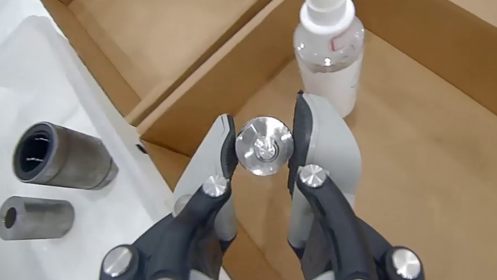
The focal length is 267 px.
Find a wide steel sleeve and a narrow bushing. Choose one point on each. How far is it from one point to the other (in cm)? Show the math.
Wide steel sleeve: at (58, 161), depth ≈ 20.9 cm
Narrow bushing: at (34, 216), depth ≈ 22.6 cm
Gap across the image ≈ 6.7 cm
Depth gap = 22.6 − 20.9 = 1.7 cm
Total distance = √(gap across the image² + depth gap²) = √(6.7² + 1.7²) = 6.9 cm
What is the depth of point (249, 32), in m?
0.197
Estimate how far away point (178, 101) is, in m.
0.196
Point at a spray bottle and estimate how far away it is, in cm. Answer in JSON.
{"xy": [328, 49], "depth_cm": 13.1}
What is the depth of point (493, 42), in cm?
16.0
